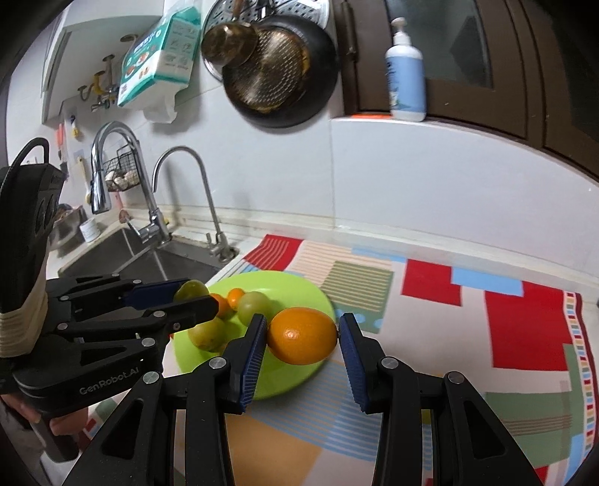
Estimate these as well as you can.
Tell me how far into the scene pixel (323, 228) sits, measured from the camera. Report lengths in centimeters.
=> 44.2
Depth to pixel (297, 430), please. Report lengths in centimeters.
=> 18.2
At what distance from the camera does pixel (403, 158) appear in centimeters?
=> 31.5
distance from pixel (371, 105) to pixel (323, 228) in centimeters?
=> 25.8
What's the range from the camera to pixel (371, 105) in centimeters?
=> 34.2
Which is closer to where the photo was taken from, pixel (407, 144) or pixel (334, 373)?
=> pixel (334, 373)
